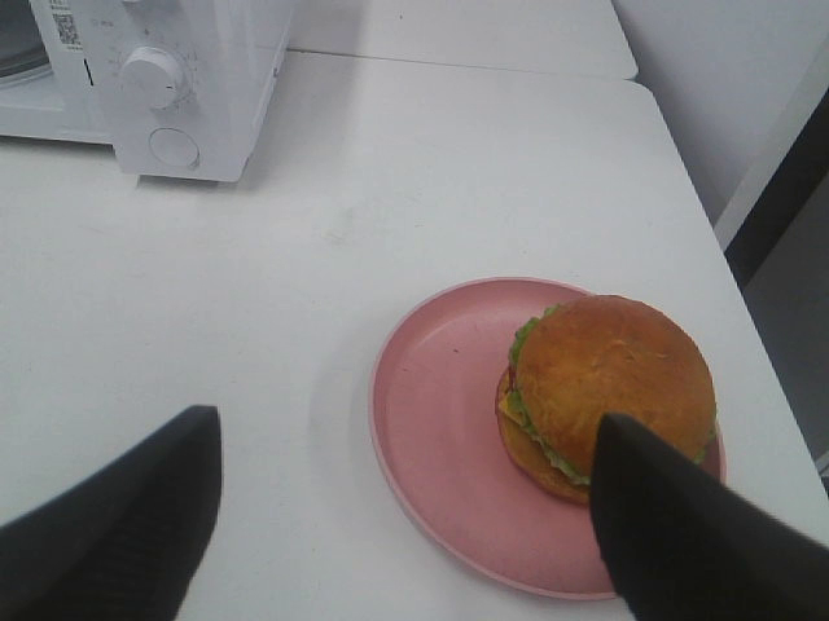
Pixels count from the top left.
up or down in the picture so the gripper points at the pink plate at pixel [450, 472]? down
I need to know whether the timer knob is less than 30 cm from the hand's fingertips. no
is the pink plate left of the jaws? no
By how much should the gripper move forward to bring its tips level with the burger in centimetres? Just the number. 18.2
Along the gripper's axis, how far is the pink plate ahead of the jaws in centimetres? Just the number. 20.3
